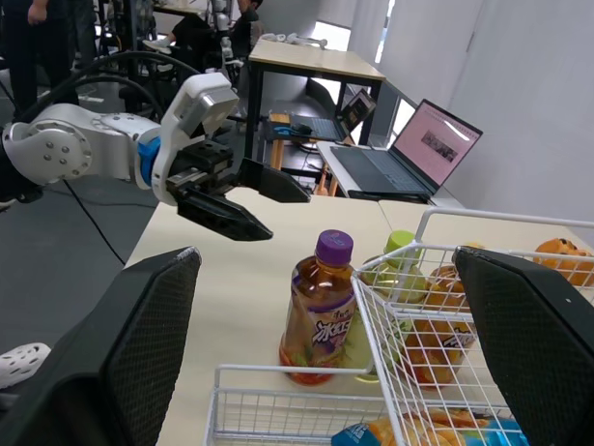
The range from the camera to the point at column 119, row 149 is thirty-two centimetres.
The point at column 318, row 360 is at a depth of thirty-four centimetres.
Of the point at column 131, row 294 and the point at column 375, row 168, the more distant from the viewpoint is the point at column 375, row 168.
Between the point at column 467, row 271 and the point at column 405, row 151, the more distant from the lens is the point at column 405, row 151.
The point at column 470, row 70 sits one hundred thirty-one centimetres from the camera.
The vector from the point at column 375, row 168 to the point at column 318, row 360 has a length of ninety-two centimetres.
